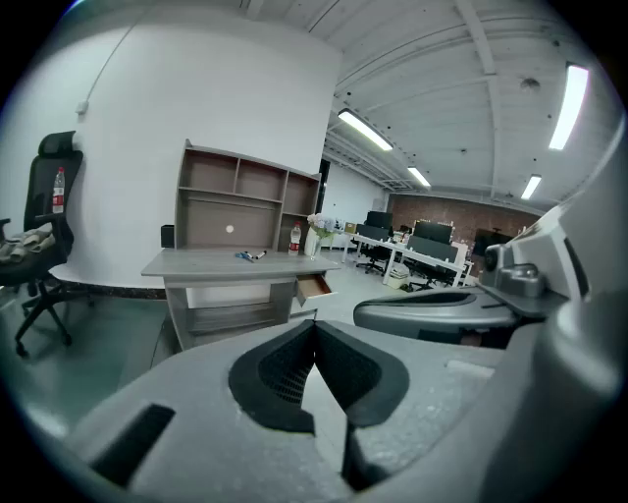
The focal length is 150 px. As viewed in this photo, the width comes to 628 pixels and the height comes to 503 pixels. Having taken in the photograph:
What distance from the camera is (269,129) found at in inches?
32.94

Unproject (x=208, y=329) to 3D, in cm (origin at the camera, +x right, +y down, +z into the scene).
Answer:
(-63.1, 48.6, 71.1)

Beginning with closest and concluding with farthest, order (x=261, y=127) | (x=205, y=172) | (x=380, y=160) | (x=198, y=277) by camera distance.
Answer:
(x=198, y=277) → (x=205, y=172) → (x=261, y=127) → (x=380, y=160)

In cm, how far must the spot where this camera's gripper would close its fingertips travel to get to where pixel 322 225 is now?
74.1

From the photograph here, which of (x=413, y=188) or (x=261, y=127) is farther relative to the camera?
(x=413, y=188)

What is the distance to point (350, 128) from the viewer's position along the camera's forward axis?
2.428m

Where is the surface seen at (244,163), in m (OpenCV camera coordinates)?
(-0.426, -0.523, 0.792)

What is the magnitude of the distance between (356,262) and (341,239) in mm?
1207

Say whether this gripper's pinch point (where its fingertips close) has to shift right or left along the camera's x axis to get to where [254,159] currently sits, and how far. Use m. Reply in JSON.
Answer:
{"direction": "left", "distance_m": 0.353}

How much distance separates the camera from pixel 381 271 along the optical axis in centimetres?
337.5

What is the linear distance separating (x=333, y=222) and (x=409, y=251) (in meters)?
2.055

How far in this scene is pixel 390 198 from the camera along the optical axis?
18.270 ft

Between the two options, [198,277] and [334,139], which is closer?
[198,277]

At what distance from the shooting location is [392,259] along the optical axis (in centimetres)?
253.3

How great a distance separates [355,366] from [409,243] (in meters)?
2.753

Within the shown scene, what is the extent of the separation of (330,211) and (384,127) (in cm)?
268.2

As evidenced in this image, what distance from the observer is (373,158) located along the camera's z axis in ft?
11.076

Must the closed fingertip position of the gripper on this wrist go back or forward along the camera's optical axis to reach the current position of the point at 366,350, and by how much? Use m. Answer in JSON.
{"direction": "back", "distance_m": 0.051}

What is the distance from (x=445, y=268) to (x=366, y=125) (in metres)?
2.802

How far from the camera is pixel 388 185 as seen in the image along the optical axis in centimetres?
501.0

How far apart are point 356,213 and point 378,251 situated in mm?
2221

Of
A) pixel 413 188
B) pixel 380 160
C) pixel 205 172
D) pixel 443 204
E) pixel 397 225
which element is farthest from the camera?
pixel 397 225

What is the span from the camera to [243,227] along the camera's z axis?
956 millimetres

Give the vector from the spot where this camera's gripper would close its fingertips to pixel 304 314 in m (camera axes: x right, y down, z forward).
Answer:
(-0.071, 0.389, 0.826)

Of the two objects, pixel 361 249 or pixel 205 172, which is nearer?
pixel 205 172

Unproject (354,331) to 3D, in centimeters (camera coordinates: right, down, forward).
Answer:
(2.5, 5.2, 8.4)

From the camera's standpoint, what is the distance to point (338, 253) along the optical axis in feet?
14.353
